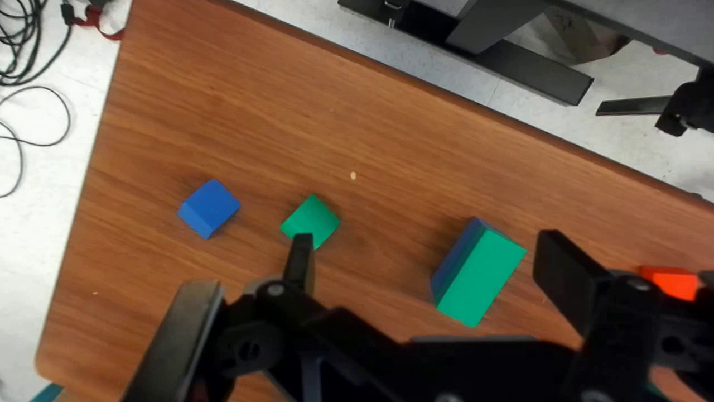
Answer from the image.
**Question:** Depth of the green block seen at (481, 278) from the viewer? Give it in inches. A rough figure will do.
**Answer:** 11 in

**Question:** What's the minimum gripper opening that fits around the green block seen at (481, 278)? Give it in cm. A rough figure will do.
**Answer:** 5 cm

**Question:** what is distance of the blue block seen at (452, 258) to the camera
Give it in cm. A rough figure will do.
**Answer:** 30 cm

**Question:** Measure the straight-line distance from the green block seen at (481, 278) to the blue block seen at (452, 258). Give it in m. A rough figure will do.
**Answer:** 0.03 m

